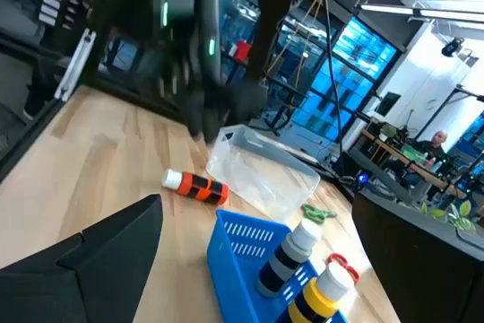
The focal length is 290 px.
Question: Before I go further, how long is the bottle located at (291,254)?
Answer: Around 10.3 centimeters

Question: Please compare the white cap located at (335,283) and the bottle located at (291,254) and say which is nearer to the camera.
Answer: The white cap

Question: Not the length, the width: how wide is the bottle located at (291,254)?
Answer: Around 3.0 centimeters

Question: Please determine how far apart the bottle located at (291,254) and the white cap located at (335,283) are.
Answer: Around 6.3 centimeters

